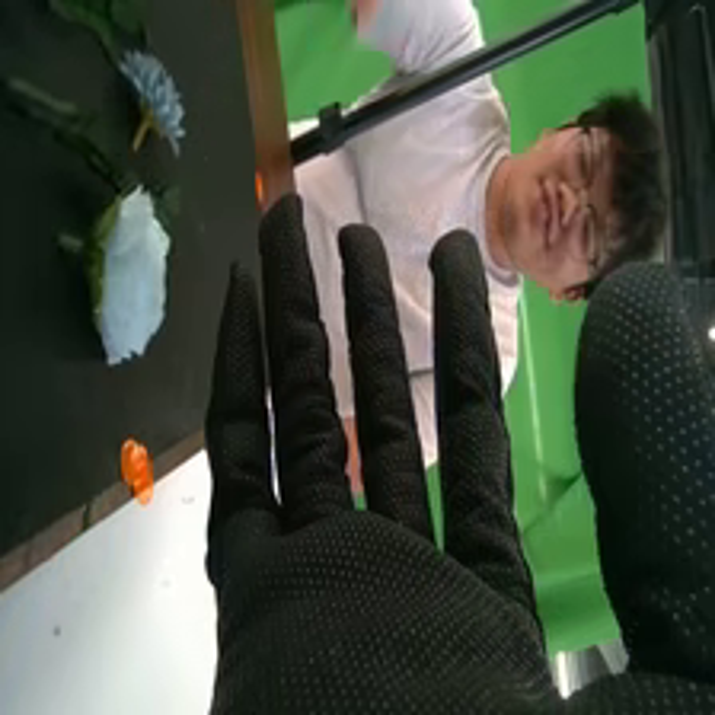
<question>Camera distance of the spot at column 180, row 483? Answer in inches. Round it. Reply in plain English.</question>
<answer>The z-distance from the camera to the spot at column 180, row 483 is 8 in.</answer>
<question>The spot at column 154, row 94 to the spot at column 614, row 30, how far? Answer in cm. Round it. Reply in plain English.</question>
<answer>From the spot at column 154, row 94 to the spot at column 614, row 30 it is 167 cm.</answer>
